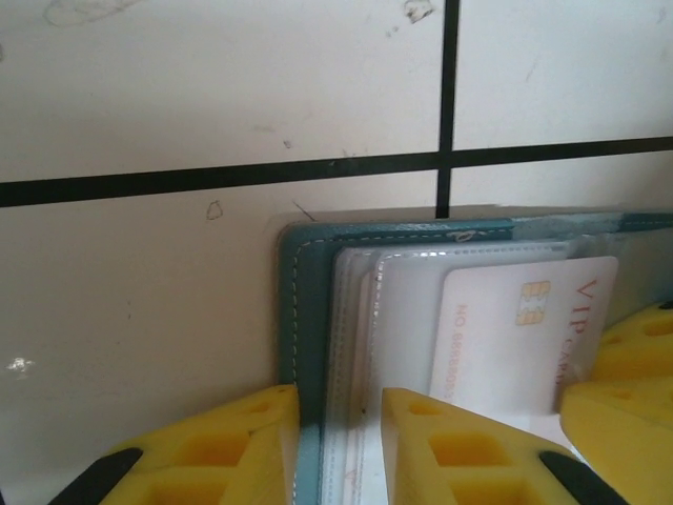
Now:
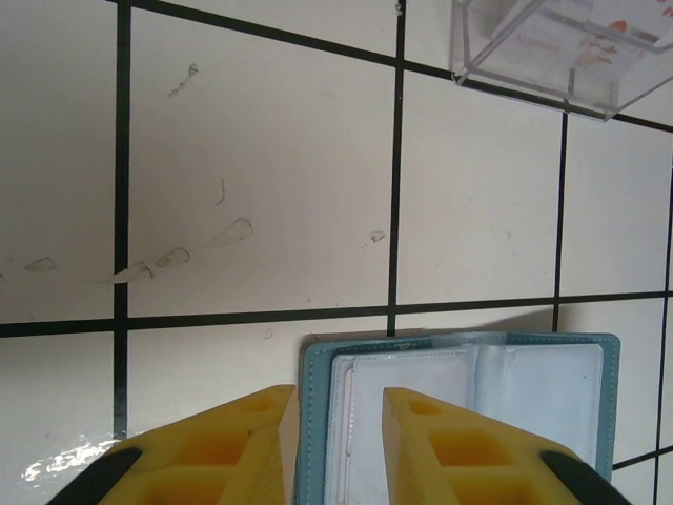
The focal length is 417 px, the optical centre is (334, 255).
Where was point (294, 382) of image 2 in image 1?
[271, 293]
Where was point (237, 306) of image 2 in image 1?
[136, 158]
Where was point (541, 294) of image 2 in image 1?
out of view
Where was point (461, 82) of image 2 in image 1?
out of view
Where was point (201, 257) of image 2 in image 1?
[28, 46]
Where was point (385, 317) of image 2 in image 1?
[433, 174]
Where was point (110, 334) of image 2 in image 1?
out of view
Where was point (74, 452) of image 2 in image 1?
out of view
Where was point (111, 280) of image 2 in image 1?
out of view
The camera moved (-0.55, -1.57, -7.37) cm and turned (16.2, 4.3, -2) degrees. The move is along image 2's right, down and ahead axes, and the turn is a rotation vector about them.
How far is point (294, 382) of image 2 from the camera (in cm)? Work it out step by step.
Match in image 1: (271, 293)
Lens distortion: small
With the camera's turn undone = (271, 293) rotated by (-16.2, -4.3, 2) degrees = (229, 417)
Shift in x = 229 - 294 = -65 px
Pixels from centre = 229 - 334 = -105 px
Depth = (focal length × move right - pixels from centre × move ahead) / shift = (417 × (-0.55) - (-105) × (-7.37)) / (-65) = (-229.35 - 773.85) / (-65) = -1003.2 / (-65) = 15.4 cm
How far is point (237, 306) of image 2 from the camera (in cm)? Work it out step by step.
Match in image 1: (136, 158)
Lens distortion: small
With the camera's turn undone = (136, 158) rotated by (-16.2, -4.3, 2) degrees = (104, 269)
Shift in x = 104 - 237 = -133 px
Pixels from centre = 104 - 334 = -230 px
Depth = (focal length × move right - pixels from centre × move ahead) / shift = (417 × (-0.55) - (-230) × (-7.37)) / (-133) = (-229.35 - 1695.1) / (-133) = -1924.45 / (-133) = 14.5 cm
